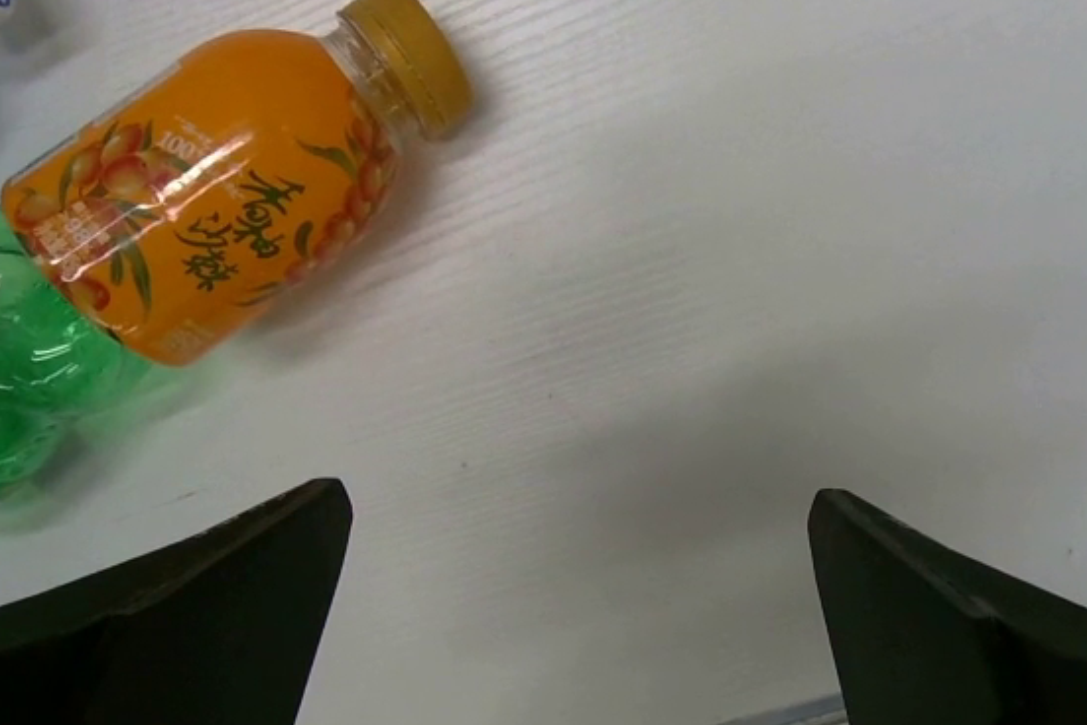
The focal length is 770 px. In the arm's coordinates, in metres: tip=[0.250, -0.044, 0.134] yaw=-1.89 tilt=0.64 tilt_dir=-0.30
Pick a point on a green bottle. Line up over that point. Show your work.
Green bottle: at (50, 369)
Where the gripper would land: (597, 380)
Offset right in the picture ≈ -0.154 m
Offset up in the picture ≈ 0.013 m
Picture right, in the arm's axes = (cos(yaw), sin(yaw)) = (cos(-1.89), sin(-1.89)) = (-0.314, -0.949)
Picture up, in the arm's axes = (-sin(yaw), cos(yaw)) = (0.949, -0.314)
Move = offset right × picture right + offset up × picture up = -0.154 × (-0.314, -0.949) + 0.013 × (0.949, -0.314) = (0.061, 0.142) m
New position = tip + move = (0.250, -0.044) + (0.061, 0.142) = (0.311, 0.098) m
Length of the move = √(0.061² + 0.142²) = 0.155 m
Lined up before the move (within 0.02 m)? 0.155 ≥ 0.02, so no
